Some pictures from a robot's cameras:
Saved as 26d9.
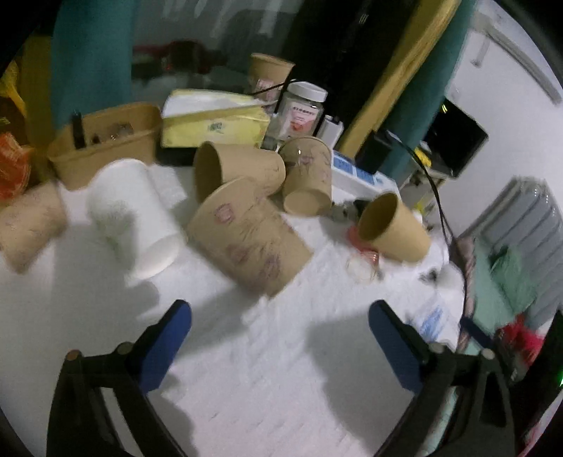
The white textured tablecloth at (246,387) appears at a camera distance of 5.4 inches.
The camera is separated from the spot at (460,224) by 54.8 inches.
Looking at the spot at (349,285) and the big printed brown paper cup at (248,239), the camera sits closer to the big printed brown paper cup at (248,239).
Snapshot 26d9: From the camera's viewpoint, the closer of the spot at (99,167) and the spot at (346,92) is the spot at (99,167).
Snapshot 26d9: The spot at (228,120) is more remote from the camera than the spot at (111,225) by 3.3 inches.
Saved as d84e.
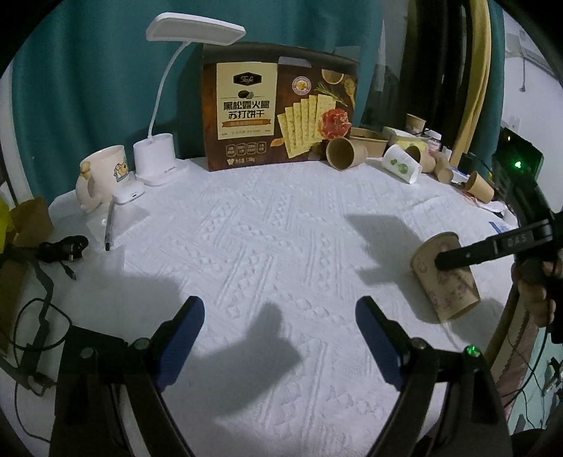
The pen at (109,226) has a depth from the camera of 9.6 inches.
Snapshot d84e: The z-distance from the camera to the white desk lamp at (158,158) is 13.9 inches.
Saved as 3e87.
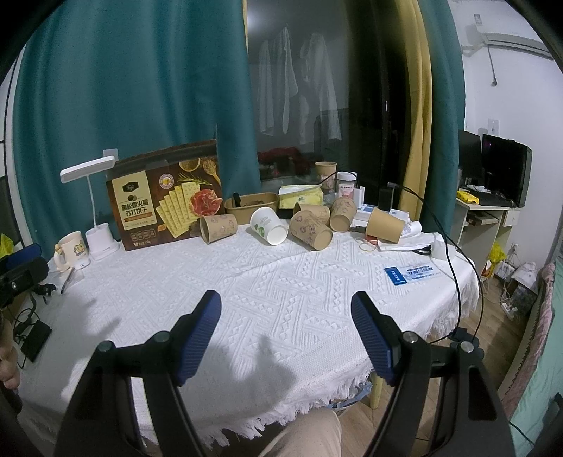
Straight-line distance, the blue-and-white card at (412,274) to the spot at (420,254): 3.4 inches.
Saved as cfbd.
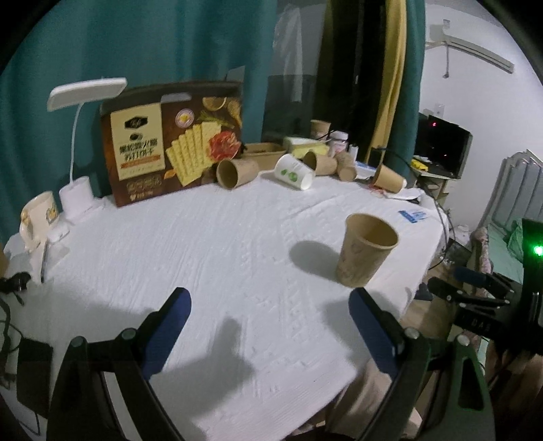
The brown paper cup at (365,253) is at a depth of 8.7 inches.
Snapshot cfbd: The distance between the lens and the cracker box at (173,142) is 15.4 inches.
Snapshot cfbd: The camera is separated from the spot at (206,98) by 14.9 inches.
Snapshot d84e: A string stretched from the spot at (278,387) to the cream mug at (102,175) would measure 15.7 inches.
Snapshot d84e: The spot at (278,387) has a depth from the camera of 5.4 inches.
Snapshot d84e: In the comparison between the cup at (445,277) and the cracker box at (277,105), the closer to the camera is the cup.
